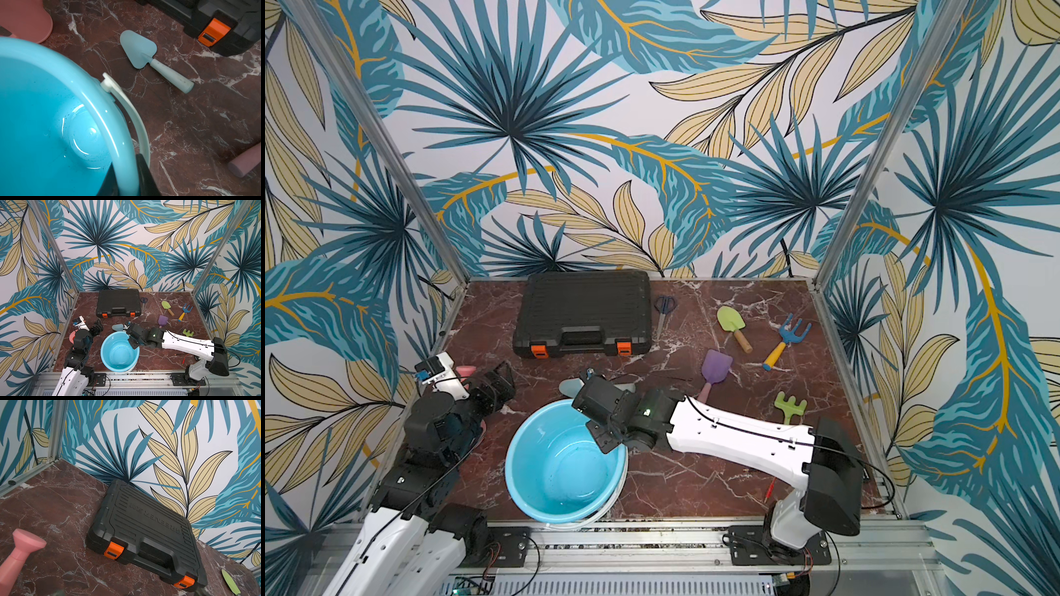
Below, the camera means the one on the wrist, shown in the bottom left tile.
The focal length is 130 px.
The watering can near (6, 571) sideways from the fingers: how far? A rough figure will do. 16 cm left
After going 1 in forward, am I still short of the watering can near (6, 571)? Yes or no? yes
